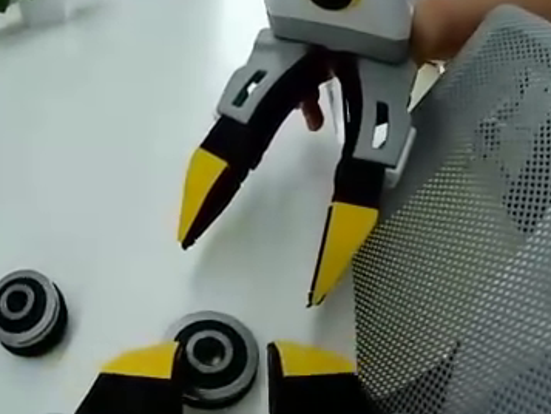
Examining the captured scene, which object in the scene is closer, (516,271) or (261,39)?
(516,271)

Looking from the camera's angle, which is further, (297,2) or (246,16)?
(246,16)

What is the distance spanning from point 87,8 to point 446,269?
0.926 m

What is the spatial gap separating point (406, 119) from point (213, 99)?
21.7cm

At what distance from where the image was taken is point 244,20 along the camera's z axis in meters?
0.587

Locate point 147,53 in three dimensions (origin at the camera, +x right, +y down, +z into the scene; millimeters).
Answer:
(-175, -215, 396)

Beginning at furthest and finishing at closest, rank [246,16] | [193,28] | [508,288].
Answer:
[246,16]
[193,28]
[508,288]

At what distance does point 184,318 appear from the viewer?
5.25 inches

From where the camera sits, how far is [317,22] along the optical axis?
14.1 cm

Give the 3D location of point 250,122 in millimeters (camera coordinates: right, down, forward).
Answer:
(-12, -43, 163)

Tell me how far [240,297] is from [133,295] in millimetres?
56

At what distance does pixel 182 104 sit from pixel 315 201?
16.6 centimetres

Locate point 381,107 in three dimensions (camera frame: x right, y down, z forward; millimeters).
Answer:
(55, -49, 154)

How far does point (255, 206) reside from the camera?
21.5 cm

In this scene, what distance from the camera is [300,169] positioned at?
25.2 centimetres

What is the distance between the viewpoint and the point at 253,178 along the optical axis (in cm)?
23.5

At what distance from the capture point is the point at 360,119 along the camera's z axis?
6.05 inches

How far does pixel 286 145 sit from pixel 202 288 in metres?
0.150

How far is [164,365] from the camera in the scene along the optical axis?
8.8 centimetres

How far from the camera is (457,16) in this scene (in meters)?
0.198

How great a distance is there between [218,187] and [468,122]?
161mm

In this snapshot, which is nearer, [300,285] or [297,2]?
[297,2]

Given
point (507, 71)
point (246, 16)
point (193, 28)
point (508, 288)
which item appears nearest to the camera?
point (508, 288)
